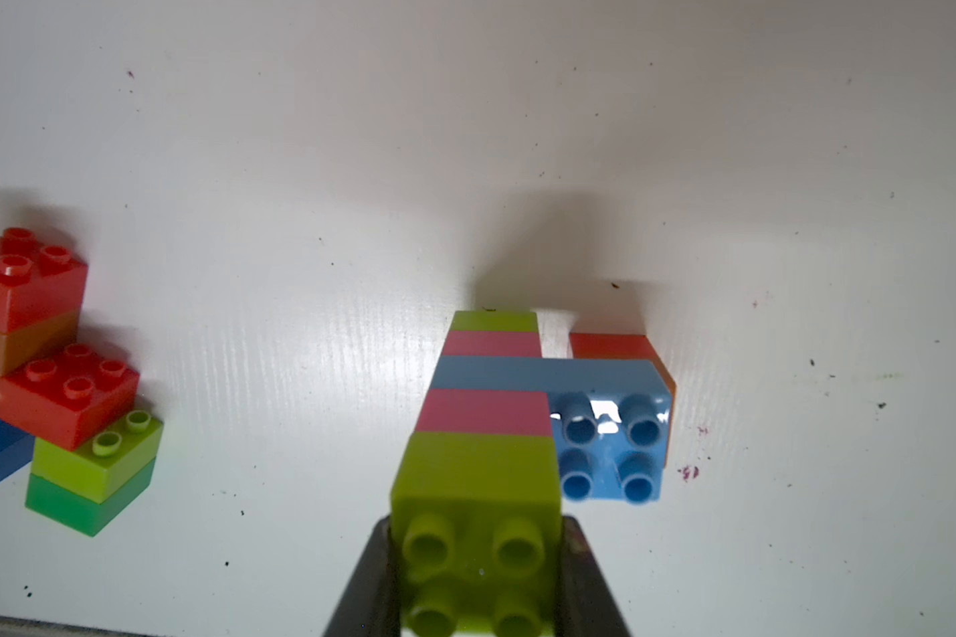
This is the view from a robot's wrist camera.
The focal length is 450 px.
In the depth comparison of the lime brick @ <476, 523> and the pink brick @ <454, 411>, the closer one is the lime brick.
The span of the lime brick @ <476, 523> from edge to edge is 31 millimetres.
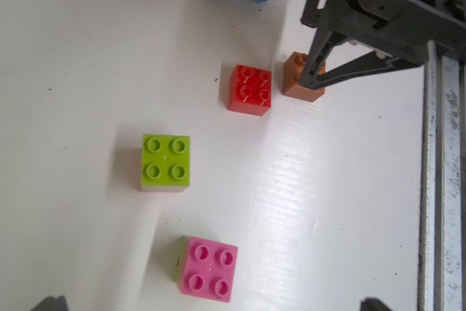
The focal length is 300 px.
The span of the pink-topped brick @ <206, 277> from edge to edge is 34 millimetres.
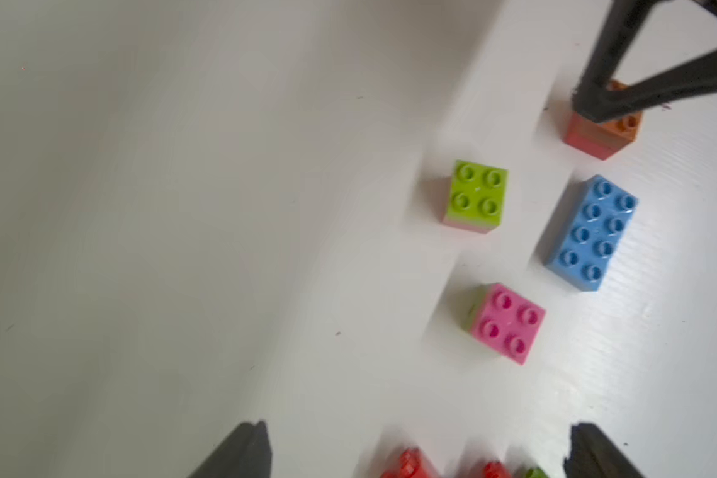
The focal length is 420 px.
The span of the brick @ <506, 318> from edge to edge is 37 millimetres.
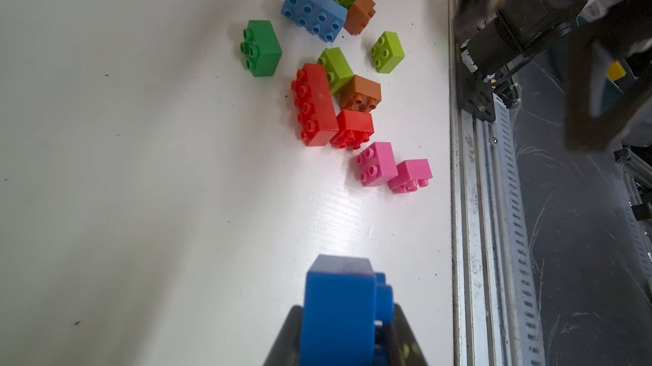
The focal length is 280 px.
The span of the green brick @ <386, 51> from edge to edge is 37 millimetres.
